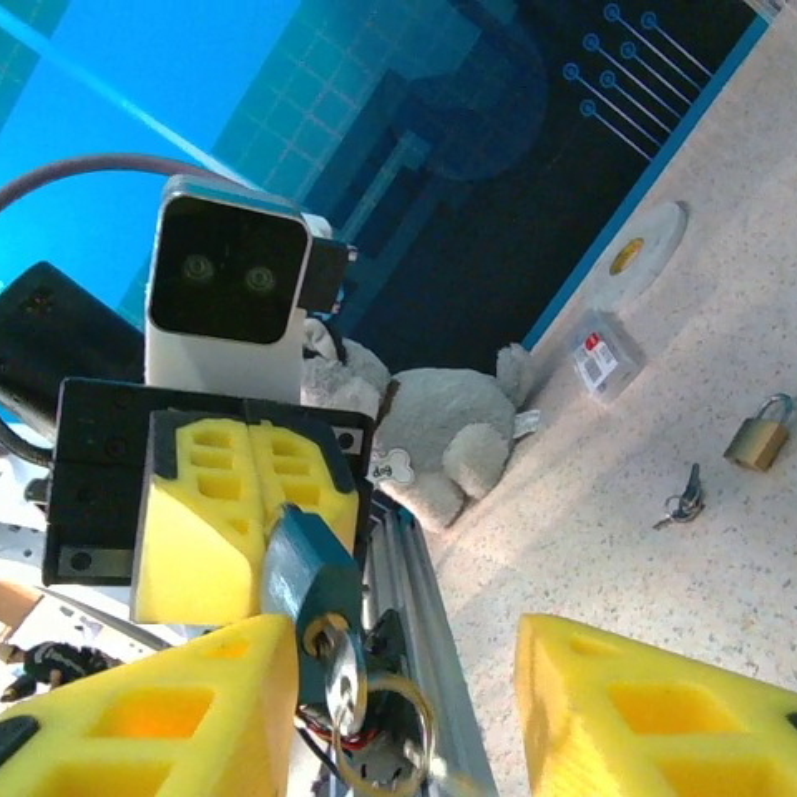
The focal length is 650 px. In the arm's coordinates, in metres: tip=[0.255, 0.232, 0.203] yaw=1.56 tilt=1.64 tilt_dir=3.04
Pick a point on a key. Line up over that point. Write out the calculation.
Key: at (344, 673)
Going straight down, the gripper lands: right of the image
Error right in the image ≈ -0.012 m
Error up in the image ≈ 0.003 m
Image right, in the arm's axes = (cos(yaw), sin(yaw)) = (cos(1.56), sin(1.56)) = (0.011, 1.000)
Image up, in the arm's axes = (-sin(yaw), cos(yaw)) = (-1.000, 0.011)
Move = error right × image right + error up × image up = -0.012 × (0.011, 1.000) + 0.003 × (-1.000, 0.011) = (-0.003, -0.012) m
New position = tip + move = (0.255, 0.232) + (-0.003, -0.012) = (0.252, 0.220) m
Distance to move = √((-0.003)² + (-0.012)²) = 0.012 m
Lined up to begin with (within 0.02 m)? 0.012 < 0.02, so yes
